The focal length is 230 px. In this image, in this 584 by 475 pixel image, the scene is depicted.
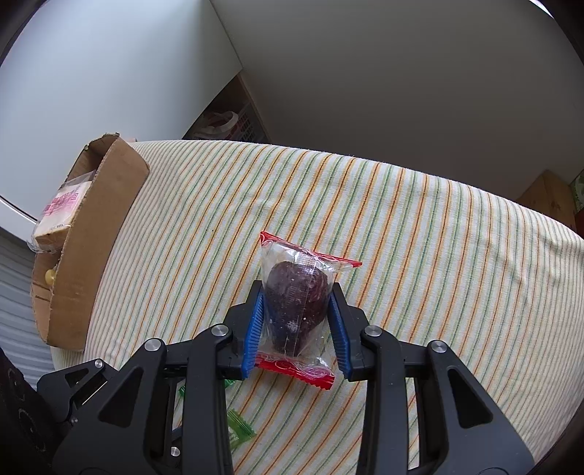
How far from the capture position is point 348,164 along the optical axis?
15.4cm

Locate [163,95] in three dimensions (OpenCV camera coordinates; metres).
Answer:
(-0.279, -0.290, 0.360)

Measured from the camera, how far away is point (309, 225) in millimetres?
145

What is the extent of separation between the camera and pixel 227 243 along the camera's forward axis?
0.156 meters

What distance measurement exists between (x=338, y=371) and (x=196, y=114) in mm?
576

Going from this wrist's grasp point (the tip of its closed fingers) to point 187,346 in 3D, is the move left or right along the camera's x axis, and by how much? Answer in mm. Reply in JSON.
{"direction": "left", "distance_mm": 41}

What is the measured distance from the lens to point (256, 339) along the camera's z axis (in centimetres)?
8.4

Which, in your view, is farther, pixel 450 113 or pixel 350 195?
pixel 450 113

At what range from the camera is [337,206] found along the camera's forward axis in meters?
0.145

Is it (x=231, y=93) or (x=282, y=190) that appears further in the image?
(x=231, y=93)

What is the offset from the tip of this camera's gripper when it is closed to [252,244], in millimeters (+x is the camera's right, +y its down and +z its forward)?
(-29, -27, 22)

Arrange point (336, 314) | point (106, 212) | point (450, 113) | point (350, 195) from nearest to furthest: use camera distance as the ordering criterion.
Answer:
point (336, 314) < point (350, 195) < point (106, 212) < point (450, 113)

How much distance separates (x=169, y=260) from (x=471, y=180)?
0.798 meters

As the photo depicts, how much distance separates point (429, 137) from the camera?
1.659ft

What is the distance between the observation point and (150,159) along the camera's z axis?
228mm

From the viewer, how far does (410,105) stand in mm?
448

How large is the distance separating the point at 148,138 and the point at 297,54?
0.407 m

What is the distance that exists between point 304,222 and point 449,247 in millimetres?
97

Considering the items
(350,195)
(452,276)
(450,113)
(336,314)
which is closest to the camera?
(336,314)

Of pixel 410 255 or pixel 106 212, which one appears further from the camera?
pixel 106 212

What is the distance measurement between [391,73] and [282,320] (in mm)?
552

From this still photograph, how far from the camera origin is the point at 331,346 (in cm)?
11.3

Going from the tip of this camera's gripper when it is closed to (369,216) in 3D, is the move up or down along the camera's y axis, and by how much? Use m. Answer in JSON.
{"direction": "up", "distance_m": 0.045}

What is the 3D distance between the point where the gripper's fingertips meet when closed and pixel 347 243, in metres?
0.043

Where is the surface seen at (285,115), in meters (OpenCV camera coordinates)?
(-0.024, -0.379, 0.674)

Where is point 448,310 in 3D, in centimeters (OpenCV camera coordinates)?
(9.1, 4.7, 10.4)

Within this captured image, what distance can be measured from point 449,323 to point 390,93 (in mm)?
544
